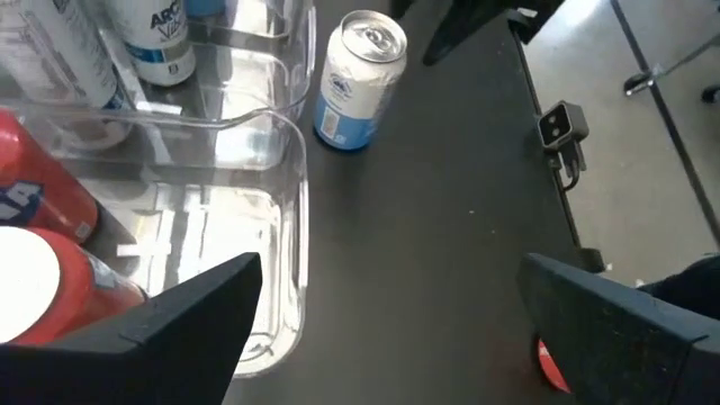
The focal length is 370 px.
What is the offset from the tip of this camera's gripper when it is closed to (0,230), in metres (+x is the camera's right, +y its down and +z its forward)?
(-0.175, -0.008, 0.054)

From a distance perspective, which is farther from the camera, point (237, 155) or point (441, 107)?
point (441, 107)

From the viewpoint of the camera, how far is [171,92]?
1.158ft

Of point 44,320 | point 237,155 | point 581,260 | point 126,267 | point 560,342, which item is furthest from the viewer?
point 581,260

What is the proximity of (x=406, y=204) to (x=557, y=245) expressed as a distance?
174 millimetres

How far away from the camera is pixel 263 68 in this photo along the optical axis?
0.392 meters

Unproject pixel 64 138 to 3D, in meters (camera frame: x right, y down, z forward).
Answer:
(-0.232, -0.053, 0.280)

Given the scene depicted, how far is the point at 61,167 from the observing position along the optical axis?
0.779ft

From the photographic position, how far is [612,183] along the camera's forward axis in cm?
178.2

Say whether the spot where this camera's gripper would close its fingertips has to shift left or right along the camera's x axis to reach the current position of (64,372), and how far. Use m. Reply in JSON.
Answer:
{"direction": "left", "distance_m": 0.045}

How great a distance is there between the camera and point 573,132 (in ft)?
1.338

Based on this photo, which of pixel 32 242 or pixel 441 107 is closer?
pixel 32 242

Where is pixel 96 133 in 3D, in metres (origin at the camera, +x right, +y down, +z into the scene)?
(-0.208, -0.057, 0.281)

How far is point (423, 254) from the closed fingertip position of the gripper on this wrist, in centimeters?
24.7

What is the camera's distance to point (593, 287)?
0.080m

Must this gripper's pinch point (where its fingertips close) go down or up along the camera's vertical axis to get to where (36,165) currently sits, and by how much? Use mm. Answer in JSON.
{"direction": "up", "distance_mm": 42}

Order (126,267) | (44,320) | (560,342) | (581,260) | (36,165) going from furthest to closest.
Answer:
1. (581,260)
2. (126,267)
3. (36,165)
4. (44,320)
5. (560,342)

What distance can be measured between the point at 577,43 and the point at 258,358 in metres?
2.628

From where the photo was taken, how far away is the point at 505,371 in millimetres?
323

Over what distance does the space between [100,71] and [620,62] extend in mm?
2775

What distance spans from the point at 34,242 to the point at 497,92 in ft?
1.547

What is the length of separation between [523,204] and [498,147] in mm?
73

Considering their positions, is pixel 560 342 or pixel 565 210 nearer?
pixel 560 342

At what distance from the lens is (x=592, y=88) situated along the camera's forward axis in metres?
2.056

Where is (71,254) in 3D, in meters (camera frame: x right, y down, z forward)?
(-0.140, 0.023, 0.173)

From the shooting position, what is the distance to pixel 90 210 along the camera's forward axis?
10.66 inches

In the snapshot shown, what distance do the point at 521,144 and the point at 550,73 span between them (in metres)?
1.913
